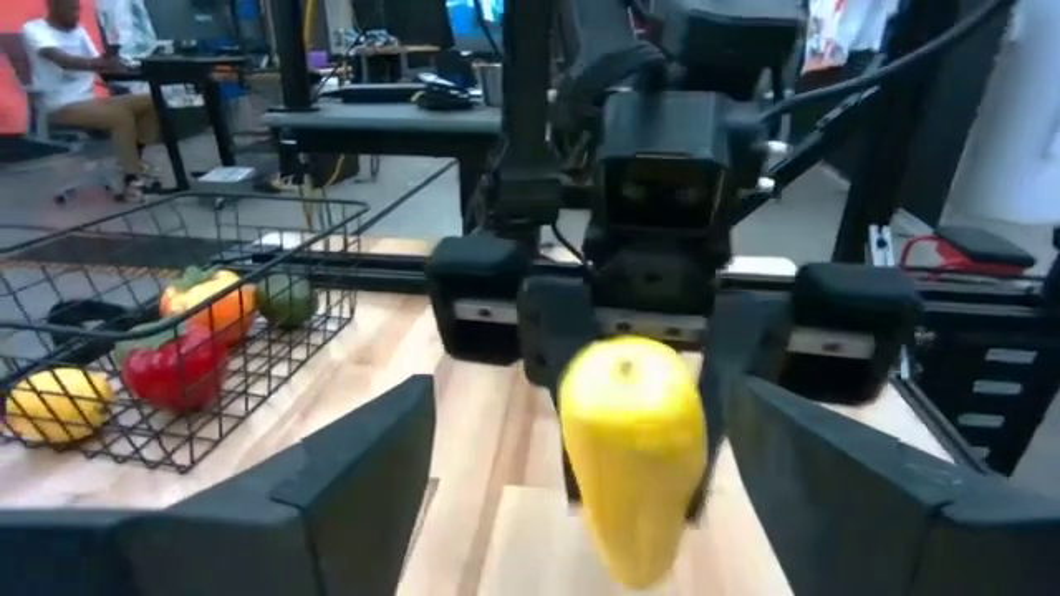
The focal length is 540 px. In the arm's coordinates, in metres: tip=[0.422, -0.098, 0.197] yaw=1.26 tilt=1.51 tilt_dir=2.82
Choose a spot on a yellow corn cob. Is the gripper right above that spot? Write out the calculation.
Yellow corn cob: at (631, 406)
Going straight down, the gripper lands: below the image
Error right in the image ≈ 0.015 m
Error up in the image ≈ 0.024 m
Image right, in the arm's axes = (cos(yaw), sin(yaw)) = (cos(1.26), sin(1.26)) = (0.306, 0.952)
Image up, in the arm's axes = (-sin(yaw), cos(yaw)) = (-0.952, 0.306)
Move = error right × image right + error up × image up = 0.015 × (0.306, 0.952) + 0.024 × (-0.952, 0.306) = (-0.018, 0.022) m
Target = tip + move = (0.422, -0.098) + (-0.018, 0.022) = (0.404, -0.076) m
Length of the move = √((-0.018)² + 0.022²) = 0.028 m
Lined up (within 0.02 m)? 0.028 ≥ 0.02, so no
